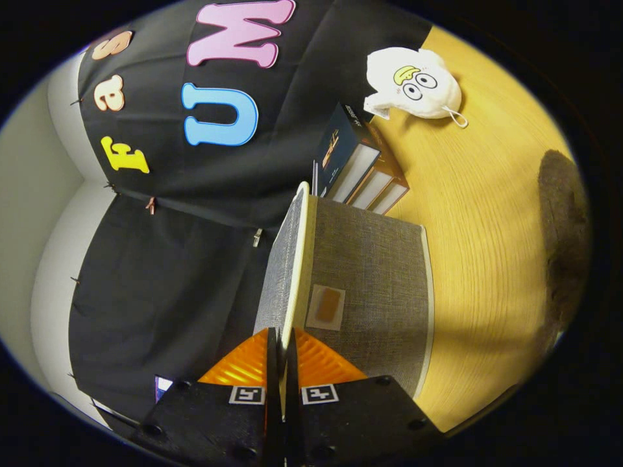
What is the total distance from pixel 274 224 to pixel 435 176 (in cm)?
87.1

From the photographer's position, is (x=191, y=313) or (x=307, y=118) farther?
(x=191, y=313)

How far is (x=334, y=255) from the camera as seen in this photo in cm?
19.5

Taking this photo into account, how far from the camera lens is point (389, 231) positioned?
0.241 meters

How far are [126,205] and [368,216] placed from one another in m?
1.420

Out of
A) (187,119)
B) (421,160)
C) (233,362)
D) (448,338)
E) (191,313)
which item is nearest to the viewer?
(233,362)

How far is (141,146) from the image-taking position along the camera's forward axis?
0.675 m

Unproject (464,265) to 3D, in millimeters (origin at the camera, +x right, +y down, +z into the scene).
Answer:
(180, 39, 197)

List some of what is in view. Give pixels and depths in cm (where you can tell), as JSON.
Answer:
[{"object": "storage box", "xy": [374, 285], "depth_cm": 19.6}, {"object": "wooden table", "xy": [485, 214]}, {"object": "white plush toy", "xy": [415, 83]}]

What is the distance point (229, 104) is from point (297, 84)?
0.241 metres

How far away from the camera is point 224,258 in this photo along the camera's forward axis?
978 mm

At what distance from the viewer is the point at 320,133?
0.648 m

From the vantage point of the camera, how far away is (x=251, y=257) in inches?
39.98

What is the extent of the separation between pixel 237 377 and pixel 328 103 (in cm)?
71.8

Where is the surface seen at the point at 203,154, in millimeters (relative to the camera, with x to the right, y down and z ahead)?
(-436, -390, 748)

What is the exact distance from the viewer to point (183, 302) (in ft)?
2.669

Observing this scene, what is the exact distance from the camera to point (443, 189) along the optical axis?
0.254 m

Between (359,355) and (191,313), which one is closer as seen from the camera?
(359,355)
